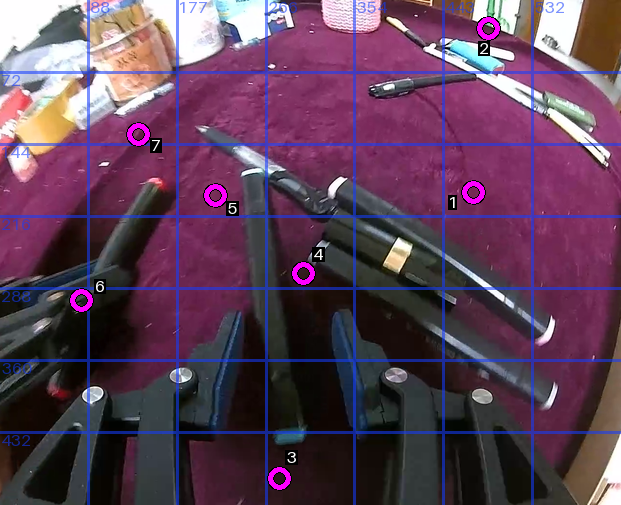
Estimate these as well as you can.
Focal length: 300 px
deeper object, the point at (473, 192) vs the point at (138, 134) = The point at (138, 134).
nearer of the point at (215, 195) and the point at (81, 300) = The point at (81, 300).
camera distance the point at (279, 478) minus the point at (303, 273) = -48 mm.
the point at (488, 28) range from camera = 318 mm.
